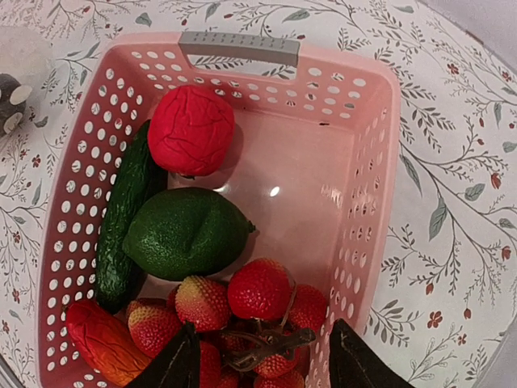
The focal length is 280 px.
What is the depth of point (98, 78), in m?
0.166
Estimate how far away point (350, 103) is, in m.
0.185
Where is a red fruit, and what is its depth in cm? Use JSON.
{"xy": [259, 288], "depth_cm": 14.2}
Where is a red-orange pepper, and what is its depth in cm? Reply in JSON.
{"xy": [101, 339], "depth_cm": 15.6}
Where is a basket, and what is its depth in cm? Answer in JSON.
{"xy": [308, 171], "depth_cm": 22.0}
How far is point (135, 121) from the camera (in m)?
0.224
